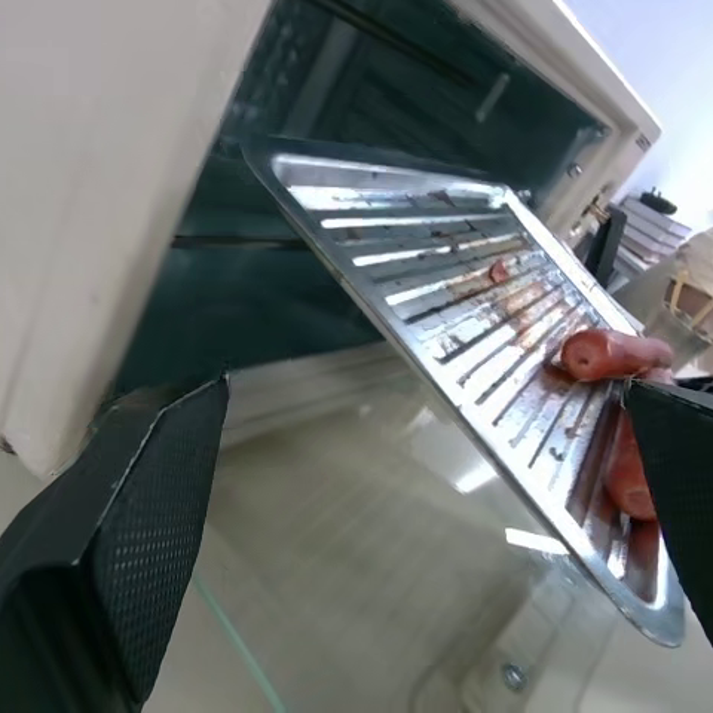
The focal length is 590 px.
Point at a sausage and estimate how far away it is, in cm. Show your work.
Location: (596, 355)
Edge pixels: (614, 332), (618, 378)
Size in pixels = √((618 - 614)² + (378 - 332)²) = 46 px
Real size ≈ 1.8 cm
Depth = focal length × real size / size in pixels = 590 × 1.8 / 46 = 23.1 cm
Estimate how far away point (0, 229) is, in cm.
15.6
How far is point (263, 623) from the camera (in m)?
0.192
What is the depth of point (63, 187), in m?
0.138
